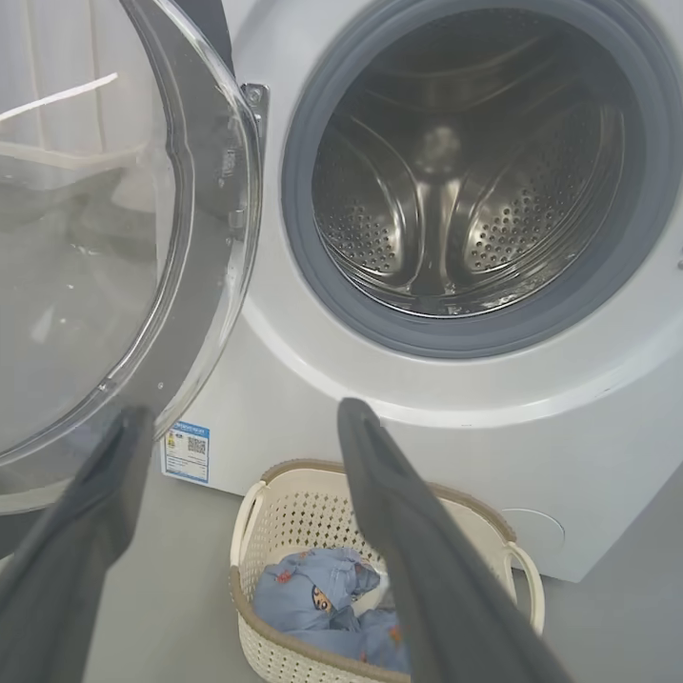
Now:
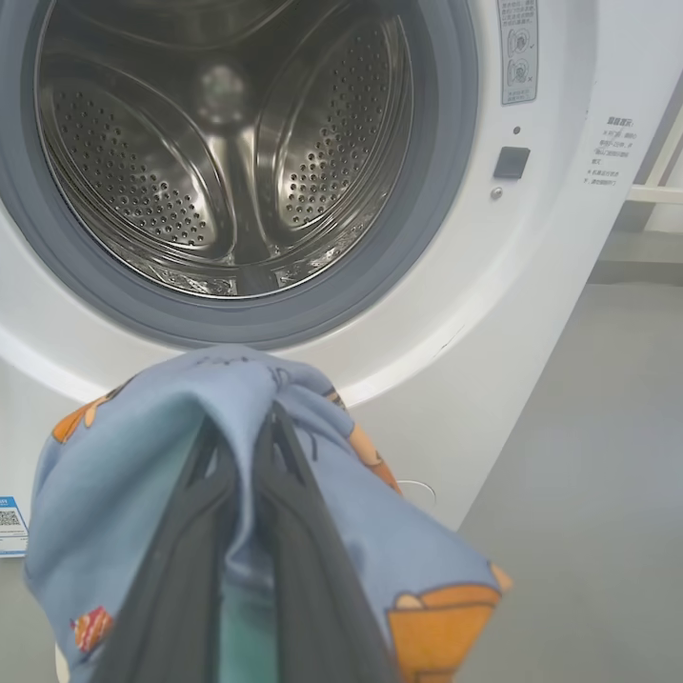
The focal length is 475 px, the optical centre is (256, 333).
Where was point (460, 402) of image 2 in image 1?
[613, 450]
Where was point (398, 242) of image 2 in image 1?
[582, 291]
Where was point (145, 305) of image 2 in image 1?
[354, 302]
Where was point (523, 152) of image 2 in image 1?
out of view
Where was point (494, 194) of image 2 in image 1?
[681, 265]
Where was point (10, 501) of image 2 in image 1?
[206, 433]
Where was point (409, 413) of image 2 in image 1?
[559, 448]
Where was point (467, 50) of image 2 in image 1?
[673, 144]
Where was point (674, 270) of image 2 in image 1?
out of view
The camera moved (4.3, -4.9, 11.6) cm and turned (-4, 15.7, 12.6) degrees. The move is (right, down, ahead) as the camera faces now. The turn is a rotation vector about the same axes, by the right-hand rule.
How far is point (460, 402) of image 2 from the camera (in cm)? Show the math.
Same point in image 1: (613, 450)
Lens distortion: small
With the camera's turn undone = (613, 450) rotated by (4, -15.7, -12.6) degrees = (449, 346)
Parallax in y = 346 - 402 = -56 px
Pixels from centre = 346 - 333 = 13 px
Depth = (focal length × move down - pixels from centre × move ahead) / parallax = (475 × (-4.9) - 13 × 11.6) / (-56) = (-2327.5 - 150.8) / (-56) = -2478.3 / (-56) = 44.3 cm
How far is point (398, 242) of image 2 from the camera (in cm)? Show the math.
Same point in image 1: (582, 291)
Lens distortion: small
With the camera's turn undone = (582, 291) rotated by (4, -15.7, -12.6) degrees = (403, 216)
Parallax in y = 216 - 242 = -26 px
Pixels from centre = 216 - 333 = -117 px
Depth = (focal length × move down - pixels from centre × move ahead) / parallax = (475 × (-4.9) - (-117) × 11.6) / (-26) = (-2327.5 - (-1357.2)) / (-26) = -970.3 / (-26) = 37.3 cm
